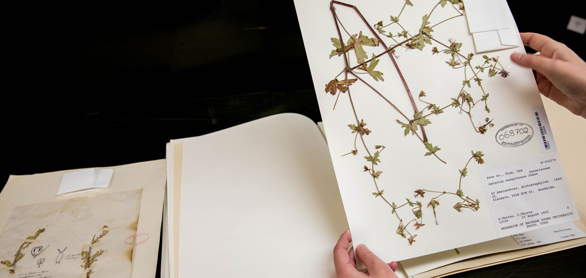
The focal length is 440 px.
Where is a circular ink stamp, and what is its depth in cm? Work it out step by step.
Pixel: (514, 134)
Edges: (494, 139), (533, 130)
Size in pixels = sqrt((533 - 494)^2 + (139 - 130)^2) = 40 px
True size: about 5.0 cm
Depth = focal length * true size / size in pixels = 440 * 5.0 / 40 = 55.0 cm
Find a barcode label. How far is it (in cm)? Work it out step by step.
Pixel: (544, 129)
Edges: (537, 106), (550, 151)
Size in pixels = sqrt((550 - 537)^2 + (151 - 106)^2) = 47 px
True size: about 6.0 cm
Depth = focal length * true size / size in pixels = 440 * 6.0 / 47 = 56.2 cm
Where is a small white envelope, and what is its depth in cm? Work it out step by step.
Pixel: (84, 181)
Edges: (57, 189), (113, 173)
Size in pixels = sqrt((113 - 57)^2 + (189 - 173)^2) = 58 px
True size: about 9.1 cm
Depth = focal length * true size / size in pixels = 440 * 9.1 / 58 = 69.0 cm
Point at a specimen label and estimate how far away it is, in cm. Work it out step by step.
Pixel: (528, 195)
Edges: (485, 194), (571, 195)
Size in pixels = sqrt((571 - 485)^2 + (195 - 194)^2) = 86 px
True size: about 10.9 cm
Depth = focal length * true size / size in pixels = 440 * 10.9 / 86 = 55.8 cm
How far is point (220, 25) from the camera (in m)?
0.760
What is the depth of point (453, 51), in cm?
56.9
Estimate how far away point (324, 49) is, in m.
0.562
